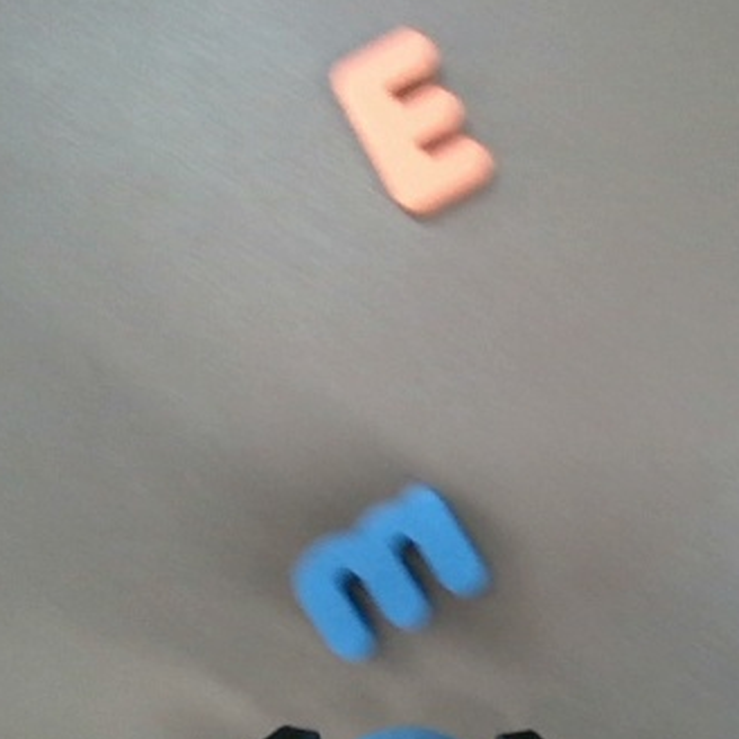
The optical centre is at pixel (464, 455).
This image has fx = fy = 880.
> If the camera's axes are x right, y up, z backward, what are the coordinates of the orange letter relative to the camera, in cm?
-1.2, 6.7, -17.3
